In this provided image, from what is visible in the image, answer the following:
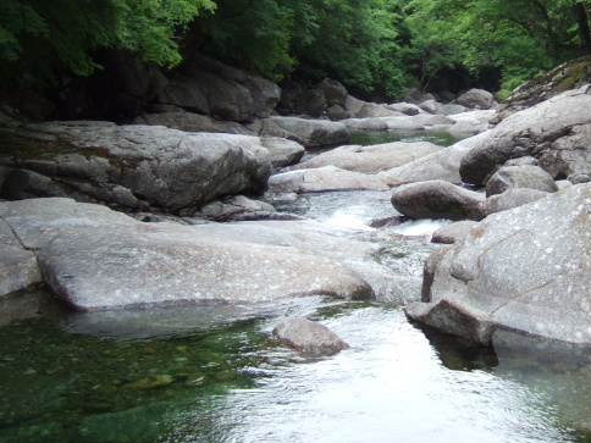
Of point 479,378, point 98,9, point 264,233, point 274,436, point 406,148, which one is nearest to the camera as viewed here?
point 274,436

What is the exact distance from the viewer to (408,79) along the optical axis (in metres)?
44.0

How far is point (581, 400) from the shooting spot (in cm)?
462

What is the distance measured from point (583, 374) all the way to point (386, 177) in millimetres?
10670

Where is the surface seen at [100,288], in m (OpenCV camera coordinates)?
(-1.68, 0.57, 7.05)

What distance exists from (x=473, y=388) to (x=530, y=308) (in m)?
1.16

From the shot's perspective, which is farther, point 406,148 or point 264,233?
point 406,148

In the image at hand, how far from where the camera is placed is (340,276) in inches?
294

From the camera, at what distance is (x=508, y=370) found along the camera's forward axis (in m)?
5.24

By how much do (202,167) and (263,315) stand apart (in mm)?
6301

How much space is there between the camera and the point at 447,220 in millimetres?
11322

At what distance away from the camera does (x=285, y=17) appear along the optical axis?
24.0 meters

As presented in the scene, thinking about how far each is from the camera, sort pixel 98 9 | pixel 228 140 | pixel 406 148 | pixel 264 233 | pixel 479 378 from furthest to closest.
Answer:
pixel 406 148
pixel 228 140
pixel 98 9
pixel 264 233
pixel 479 378

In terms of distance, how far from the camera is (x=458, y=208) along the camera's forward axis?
437 inches

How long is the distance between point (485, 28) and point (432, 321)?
20.4m

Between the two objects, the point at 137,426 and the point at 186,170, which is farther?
the point at 186,170

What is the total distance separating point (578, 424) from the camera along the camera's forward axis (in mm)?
4323

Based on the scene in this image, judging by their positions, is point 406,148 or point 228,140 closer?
point 228,140

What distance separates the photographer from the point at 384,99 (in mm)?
40767

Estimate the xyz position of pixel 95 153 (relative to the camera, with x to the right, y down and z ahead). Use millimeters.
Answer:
(-3063, -1077, 12412)

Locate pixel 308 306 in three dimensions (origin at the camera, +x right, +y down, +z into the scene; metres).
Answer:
(0.12, 0.74, 6.91)

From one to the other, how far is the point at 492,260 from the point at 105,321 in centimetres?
319

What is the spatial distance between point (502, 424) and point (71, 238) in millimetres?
4843
